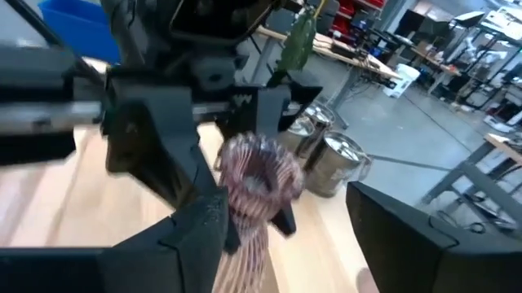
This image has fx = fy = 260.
What lateral correction lines the TCP up with the pink cup @ column 257, row 183?
1.3 cm left.
How far does the hand have to reach forward to get level with the pink cup @ column 257, row 183?
0.9 cm.
